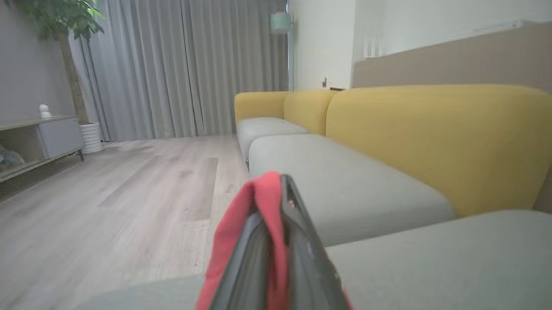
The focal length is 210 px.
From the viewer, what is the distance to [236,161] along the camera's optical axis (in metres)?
2.067

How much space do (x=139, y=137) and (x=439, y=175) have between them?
361.0 centimetres

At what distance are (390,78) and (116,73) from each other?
340.9 cm

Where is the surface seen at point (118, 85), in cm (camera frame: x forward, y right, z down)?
(290.5, -222.5, -112.7)

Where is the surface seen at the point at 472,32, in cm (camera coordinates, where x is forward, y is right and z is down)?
(104.1, 103.3, -69.2)

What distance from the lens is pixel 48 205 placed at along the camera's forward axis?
1287mm

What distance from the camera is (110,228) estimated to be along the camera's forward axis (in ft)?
3.499

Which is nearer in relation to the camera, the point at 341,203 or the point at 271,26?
the point at 341,203

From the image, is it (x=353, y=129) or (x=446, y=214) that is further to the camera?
(x=353, y=129)

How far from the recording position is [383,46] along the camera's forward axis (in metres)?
1.689

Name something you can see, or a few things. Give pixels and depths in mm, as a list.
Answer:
- potted plant (65,43): 2128 mm
- low cabinet (43,137): 1677 mm

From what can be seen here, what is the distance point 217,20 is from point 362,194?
11.014 ft

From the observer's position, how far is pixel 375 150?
41.83 inches

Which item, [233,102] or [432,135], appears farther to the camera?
[233,102]

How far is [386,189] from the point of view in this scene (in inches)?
26.03

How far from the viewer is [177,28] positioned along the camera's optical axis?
2.877 m

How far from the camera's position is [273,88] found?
339.4 cm

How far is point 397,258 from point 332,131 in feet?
4.064
